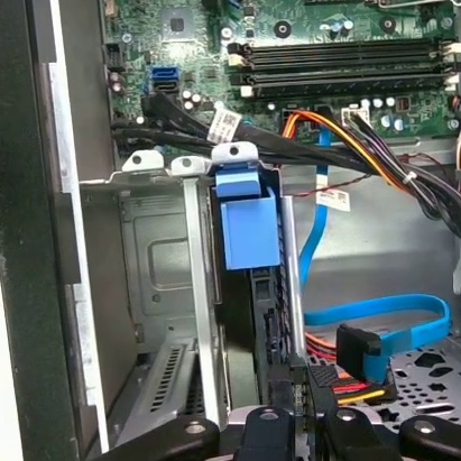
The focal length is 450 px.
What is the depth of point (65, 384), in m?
0.151
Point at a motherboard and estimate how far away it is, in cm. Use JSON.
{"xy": [259, 29], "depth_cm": 30.6}
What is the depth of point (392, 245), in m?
0.342
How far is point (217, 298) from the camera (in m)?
0.176
